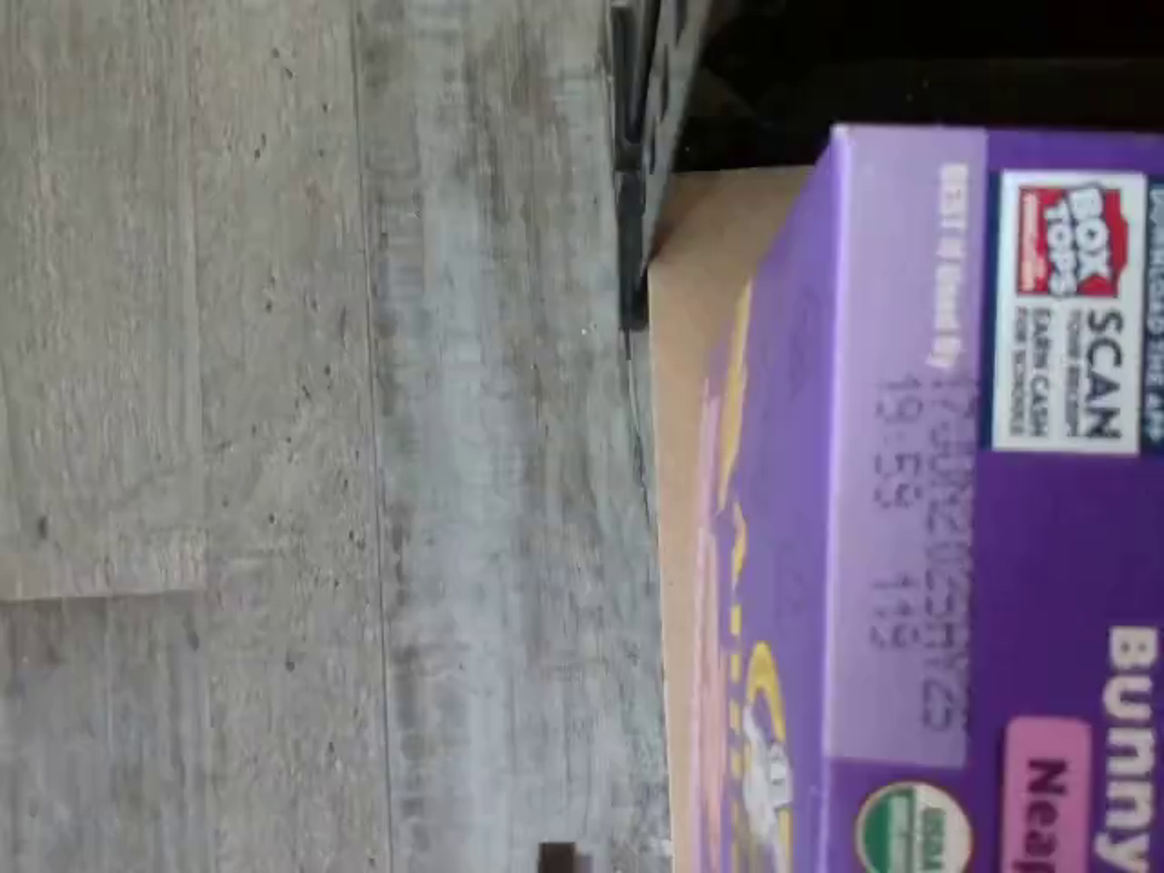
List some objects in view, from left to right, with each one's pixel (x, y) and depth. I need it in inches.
- brown cardboard box: [715, 230], 11.8 in
- purple snack box: [930, 571], 4.1 in
- black plastic crate: [1032, 108], 9.9 in

